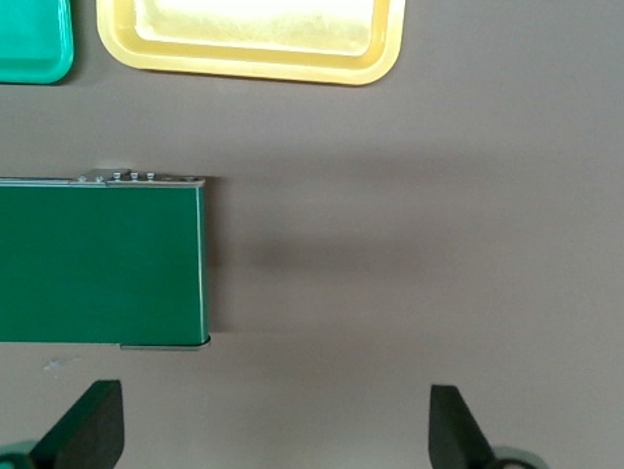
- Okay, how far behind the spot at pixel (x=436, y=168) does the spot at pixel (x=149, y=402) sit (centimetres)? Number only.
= 8.3
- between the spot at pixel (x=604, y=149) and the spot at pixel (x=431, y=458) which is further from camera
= spot at pixel (x=604, y=149)
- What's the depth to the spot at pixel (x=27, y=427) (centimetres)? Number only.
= 60.2
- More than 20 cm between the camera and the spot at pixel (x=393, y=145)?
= yes
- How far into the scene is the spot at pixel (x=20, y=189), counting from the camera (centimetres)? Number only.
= 44.6
